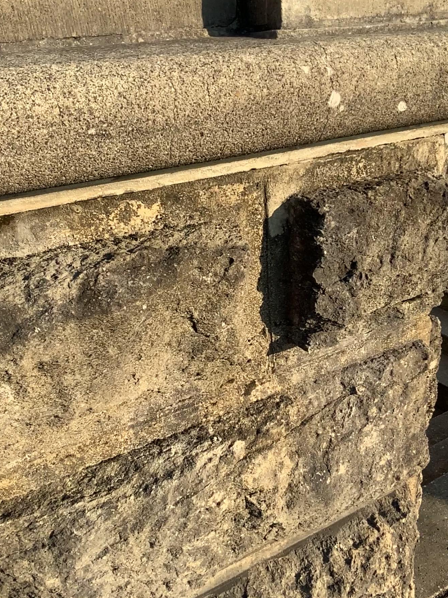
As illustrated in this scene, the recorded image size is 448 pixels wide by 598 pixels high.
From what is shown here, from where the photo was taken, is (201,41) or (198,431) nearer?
(201,41)

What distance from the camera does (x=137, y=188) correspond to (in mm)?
849

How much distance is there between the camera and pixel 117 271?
0.75 m

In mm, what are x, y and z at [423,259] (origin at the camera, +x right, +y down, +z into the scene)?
(411, -82, 1109)

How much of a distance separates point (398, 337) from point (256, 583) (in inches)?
26.4

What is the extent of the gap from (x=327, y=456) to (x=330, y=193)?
1.93ft

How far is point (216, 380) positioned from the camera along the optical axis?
106cm

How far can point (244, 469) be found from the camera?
1067 millimetres

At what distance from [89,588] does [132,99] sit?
2.74 feet

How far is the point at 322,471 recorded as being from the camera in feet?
3.91

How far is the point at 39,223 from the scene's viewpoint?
797 millimetres

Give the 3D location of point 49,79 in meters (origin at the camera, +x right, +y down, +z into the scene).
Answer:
(-0.21, -0.26, 0.63)

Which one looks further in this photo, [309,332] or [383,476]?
[383,476]

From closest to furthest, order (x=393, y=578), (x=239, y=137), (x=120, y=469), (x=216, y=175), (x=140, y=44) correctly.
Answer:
(x=239, y=137), (x=140, y=44), (x=216, y=175), (x=120, y=469), (x=393, y=578)

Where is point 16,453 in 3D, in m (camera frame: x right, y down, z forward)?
(-0.32, 0.24, 0.83)

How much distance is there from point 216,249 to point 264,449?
1.53 ft

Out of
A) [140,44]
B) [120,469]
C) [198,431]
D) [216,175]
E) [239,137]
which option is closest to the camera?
[239,137]

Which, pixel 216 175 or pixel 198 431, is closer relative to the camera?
pixel 216 175

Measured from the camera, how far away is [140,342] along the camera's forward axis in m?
0.82

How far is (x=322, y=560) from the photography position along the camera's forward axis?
4.48 feet

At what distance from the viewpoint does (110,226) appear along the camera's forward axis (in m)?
0.85

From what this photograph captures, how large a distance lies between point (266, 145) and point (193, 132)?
0.48 ft

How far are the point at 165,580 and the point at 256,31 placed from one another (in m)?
1.06
